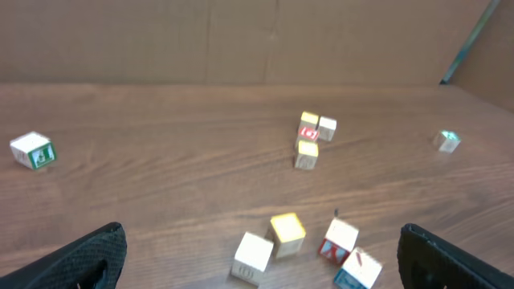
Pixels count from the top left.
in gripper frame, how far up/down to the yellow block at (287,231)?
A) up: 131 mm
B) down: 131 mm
B)
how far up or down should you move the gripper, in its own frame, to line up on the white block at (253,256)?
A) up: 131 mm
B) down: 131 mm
B)
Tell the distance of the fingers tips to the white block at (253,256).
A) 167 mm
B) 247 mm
A)
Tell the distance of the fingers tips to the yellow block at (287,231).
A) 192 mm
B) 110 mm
A)
